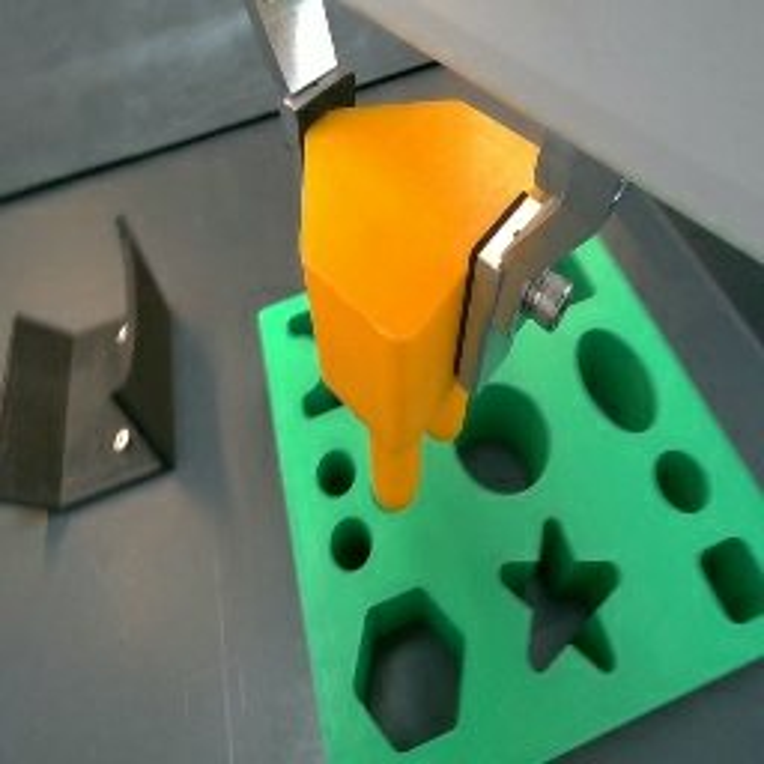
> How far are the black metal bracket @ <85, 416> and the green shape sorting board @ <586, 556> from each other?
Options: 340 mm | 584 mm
340 mm
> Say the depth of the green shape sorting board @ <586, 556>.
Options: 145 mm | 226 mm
226 mm
